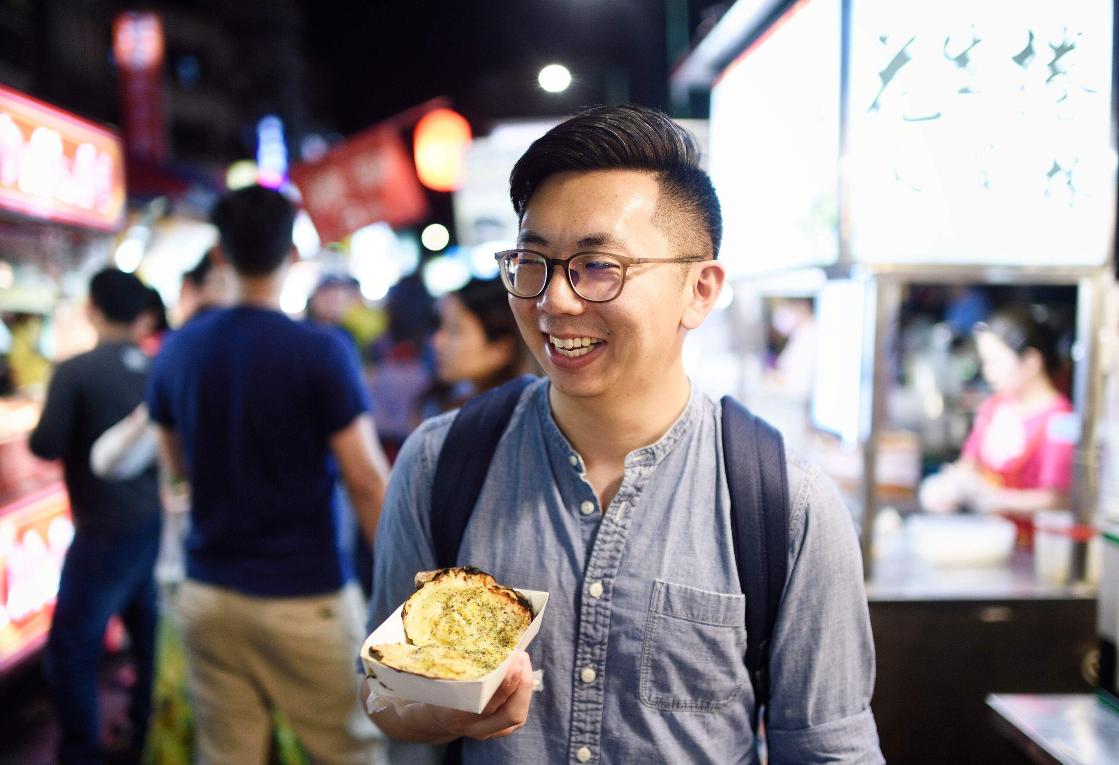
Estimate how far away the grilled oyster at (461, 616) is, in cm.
122.0
